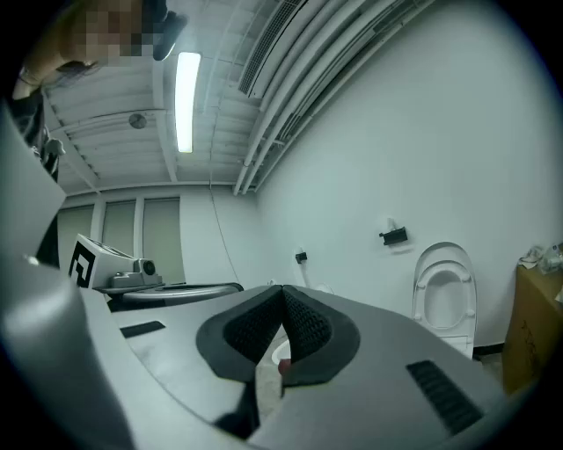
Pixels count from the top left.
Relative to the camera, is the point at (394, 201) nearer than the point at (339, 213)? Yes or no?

Yes.

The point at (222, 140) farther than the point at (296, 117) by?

Approx. 0.37 m.

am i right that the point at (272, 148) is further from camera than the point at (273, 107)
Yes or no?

Yes.

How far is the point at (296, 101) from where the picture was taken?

Approx. 1.06 m.

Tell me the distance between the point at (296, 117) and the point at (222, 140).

Approx. 1.14 m.

